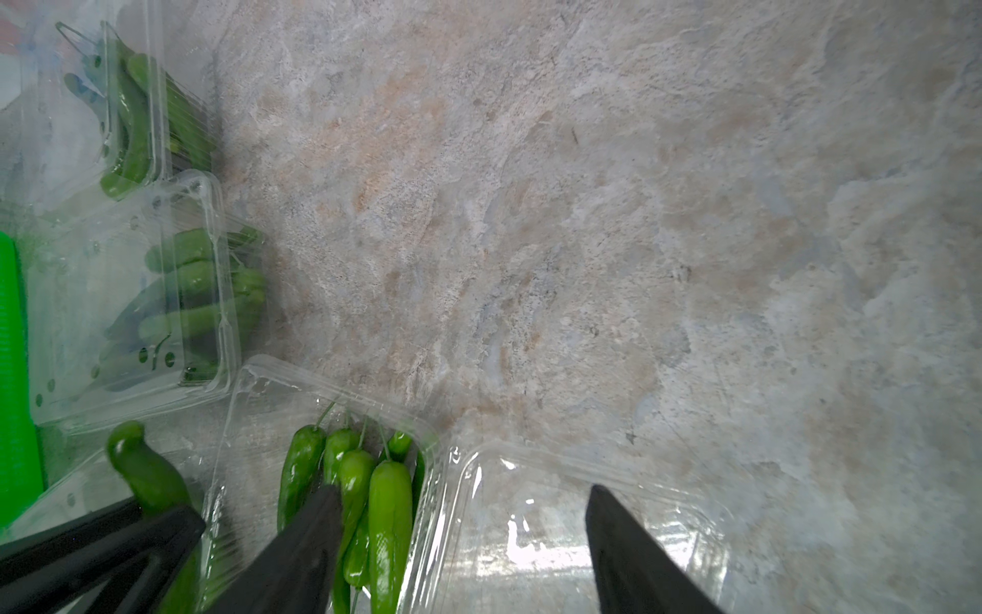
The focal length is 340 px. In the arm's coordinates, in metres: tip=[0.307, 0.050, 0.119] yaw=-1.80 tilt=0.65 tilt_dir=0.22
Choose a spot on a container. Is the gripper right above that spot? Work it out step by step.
Container: at (499, 551)
Spot straight below the gripper: (530, 424)
Offset right in the image ~ -0.019 m
Offset up in the image ~ -0.068 m
Image right, in the arm's axes = (cos(yaw), sin(yaw)) = (cos(-1.80), sin(-1.80)) = (-0.227, -0.974)
Image up, in the arm's axes = (-sin(yaw), cos(yaw)) = (0.974, -0.227)
Move = offset right * image right + offset up * image up = -0.019 * (-0.227, -0.974) + (-0.068) * (0.974, -0.227) = (-0.062, 0.034) m
New position = tip + move = (0.307, 0.050) + (-0.062, 0.034) = (0.245, 0.084) m
Length of the move = sqrt((-0.062)**2 + 0.034**2) = 0.071 m
Lined up (within 0.02 m)? 0.071 >= 0.02, so no
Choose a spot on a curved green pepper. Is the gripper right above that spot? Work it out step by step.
Curved green pepper: at (390, 491)
Spot straight below the gripper: (530, 424)
Offset right in the image ~ -0.072 m
Offset up in the image ~ -0.033 m
Image right, in the arm's axes = (cos(yaw), sin(yaw)) = (cos(-1.80), sin(-1.80)) = (-0.227, -0.974)
Image up, in the arm's axes = (-sin(yaw), cos(yaw)) = (0.974, -0.227)
Move = offset right * image right + offset up * image up = -0.072 * (-0.227, -0.974) + (-0.033) * (0.974, -0.227) = (-0.016, 0.078) m
New position = tip + move = (0.307, 0.050) + (-0.016, 0.078) = (0.291, 0.128) m
Length of the move = sqrt((-0.016)**2 + 0.078**2) = 0.080 m
Lined up (within 0.02 m)? 0.080 >= 0.02, so no
